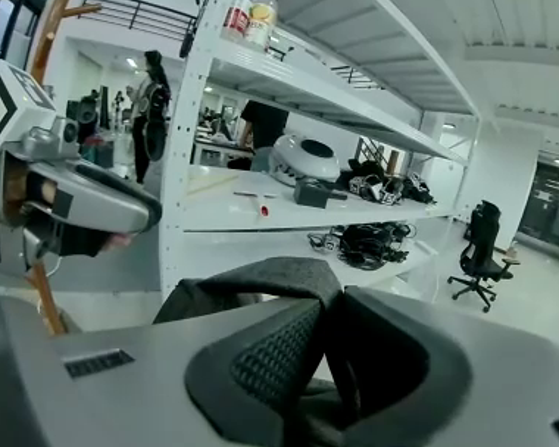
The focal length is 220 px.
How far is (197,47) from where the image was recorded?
395 millimetres

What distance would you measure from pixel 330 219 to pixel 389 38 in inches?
36.83

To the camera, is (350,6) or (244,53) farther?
(350,6)

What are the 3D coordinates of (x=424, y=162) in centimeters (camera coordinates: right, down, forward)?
(139.6, -55.6, 180.3)

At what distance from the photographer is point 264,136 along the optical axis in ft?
7.294

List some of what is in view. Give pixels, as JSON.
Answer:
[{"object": "bag", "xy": [259, 275]}]

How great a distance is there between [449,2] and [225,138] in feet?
9.614

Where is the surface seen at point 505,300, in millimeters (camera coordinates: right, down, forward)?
(2862, 1236, 2042)

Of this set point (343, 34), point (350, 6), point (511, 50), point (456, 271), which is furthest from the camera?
point (456, 271)

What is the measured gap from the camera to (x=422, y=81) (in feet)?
3.577

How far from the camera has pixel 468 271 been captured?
6.670ft

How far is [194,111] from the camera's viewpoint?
45.9 centimetres

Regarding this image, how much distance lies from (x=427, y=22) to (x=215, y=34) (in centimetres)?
281.7

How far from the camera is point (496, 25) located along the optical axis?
1.002 m

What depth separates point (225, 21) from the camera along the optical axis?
39.5 centimetres

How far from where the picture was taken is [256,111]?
2.123 m

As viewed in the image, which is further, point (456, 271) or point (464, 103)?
point (456, 271)

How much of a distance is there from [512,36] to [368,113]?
2.644m
